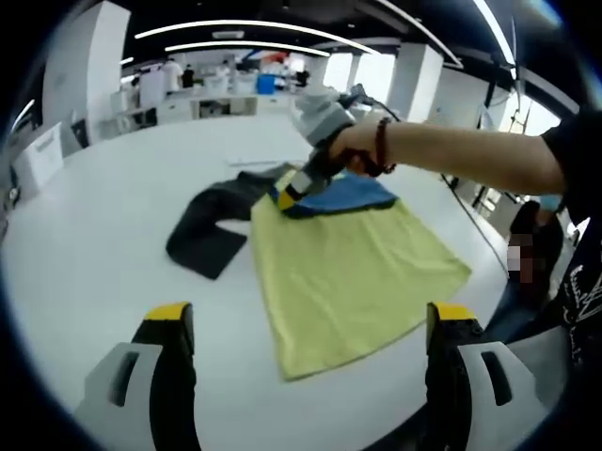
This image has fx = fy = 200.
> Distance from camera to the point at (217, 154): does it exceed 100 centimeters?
No
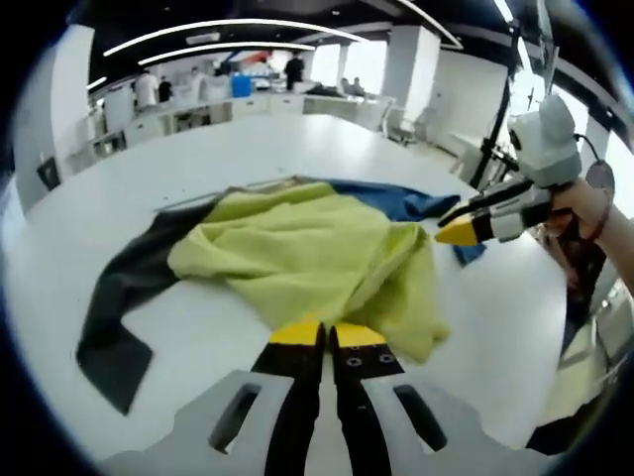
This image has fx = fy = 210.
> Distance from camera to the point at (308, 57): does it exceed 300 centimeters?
Yes
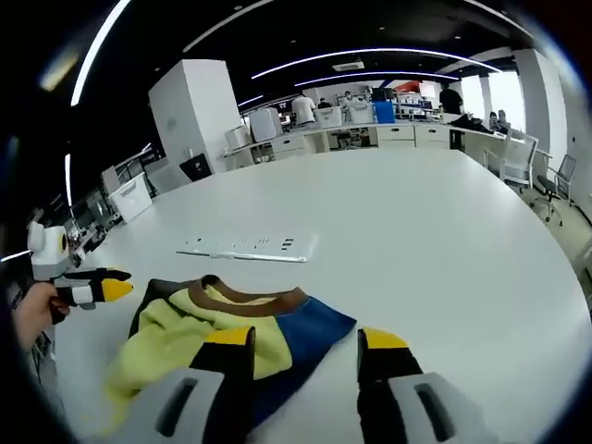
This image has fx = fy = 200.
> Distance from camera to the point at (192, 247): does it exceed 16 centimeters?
Yes
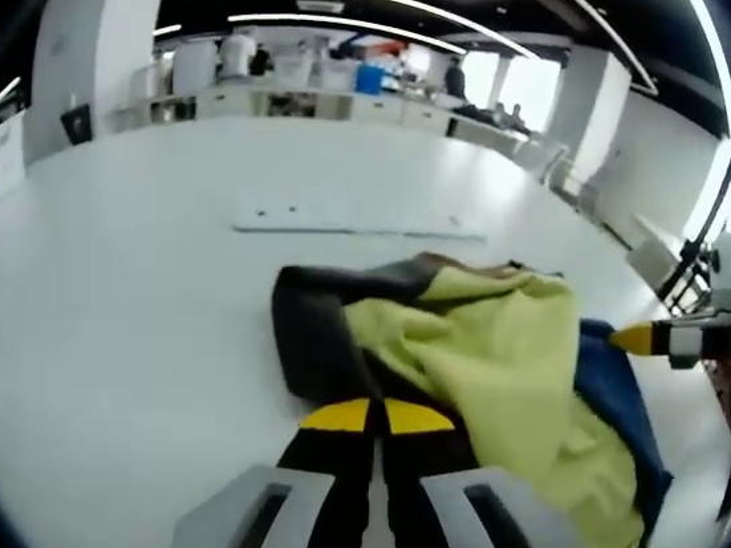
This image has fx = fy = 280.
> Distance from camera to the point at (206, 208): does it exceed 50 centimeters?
No
